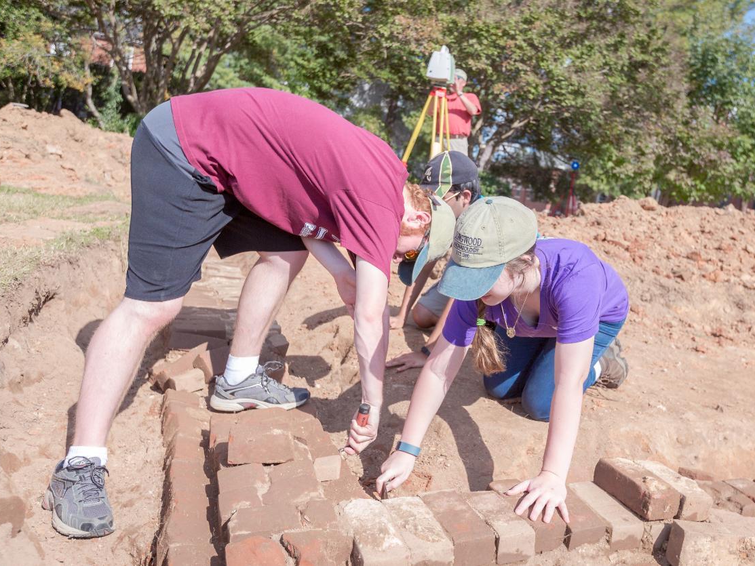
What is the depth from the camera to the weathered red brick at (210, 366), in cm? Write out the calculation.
Opposite edges: (193, 367), (227, 346)
Actual size across the line of sight ~ 17.7 cm
Apparent size = sqrt((227 - 193)**2 + (367 - 346)**2) = 40 px
Focal length ~ 660 px
Depth = focal length * actual size / apparent size = 660 * 17.7 / 40 = 292.1 cm
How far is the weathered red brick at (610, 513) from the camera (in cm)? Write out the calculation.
Opposite edges: (587, 481), (634, 549)
Actual size across the line of sight ~ 27.3 cm
Apparent size = sqrt((634 - 587)**2 + (549 - 481)**2) = 83 px
Depth = focal length * actual size / apparent size = 660 * 27.3 / 83 = 217.1 cm
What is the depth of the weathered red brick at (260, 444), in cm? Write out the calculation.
Opposite edges: (227, 444), (293, 443)
Actual size across the line of sight ~ 21.0 cm
Apparent size = sqrt((293 - 227)**2 + (444 - 443)**2) = 66 px
Depth = focal length * actual size / apparent size = 660 * 21.0 / 66 = 210.0 cm
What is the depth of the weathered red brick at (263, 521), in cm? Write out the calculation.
Opposite edges: (225, 526), (300, 517)
Actual size across the line of sight ~ 20.5 cm
Apparent size = sqrt((300 - 225)**2 + (526 - 517)**2) = 76 px
Depth = focal length * actual size / apparent size = 660 * 20.5 / 76 = 178.0 cm
